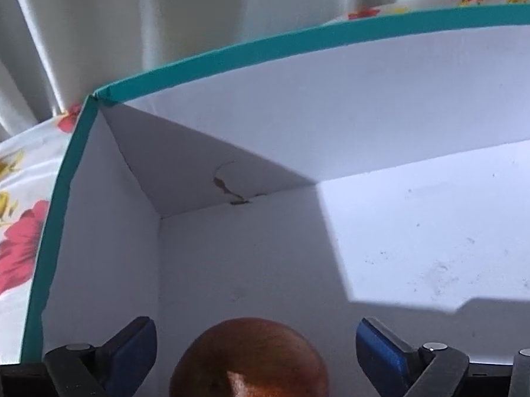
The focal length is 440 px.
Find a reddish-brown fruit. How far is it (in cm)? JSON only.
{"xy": [249, 381], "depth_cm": 15.9}
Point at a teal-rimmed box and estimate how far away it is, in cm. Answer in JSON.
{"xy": [313, 36], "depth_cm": 21.0}
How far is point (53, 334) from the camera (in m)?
0.14
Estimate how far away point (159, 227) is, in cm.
29.2
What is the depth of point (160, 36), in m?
0.38
